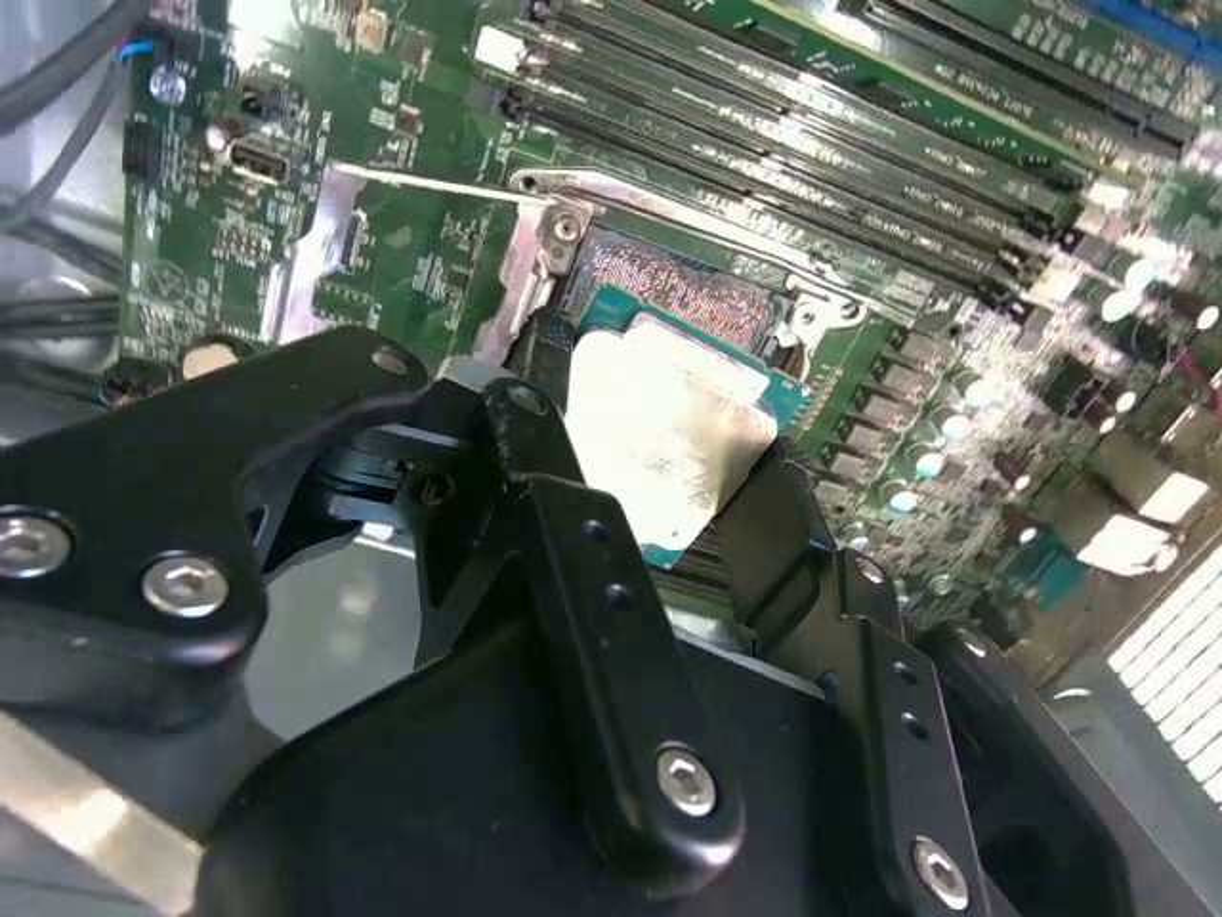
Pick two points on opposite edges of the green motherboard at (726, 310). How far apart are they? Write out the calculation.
Physical span ≈ 29.9 cm
Opposite edges: (125, 310), (1205, 310)
Span in the image = 1205 − 125 = 1080 px
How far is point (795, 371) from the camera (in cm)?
21.7
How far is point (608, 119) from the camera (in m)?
0.183
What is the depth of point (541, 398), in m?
0.116
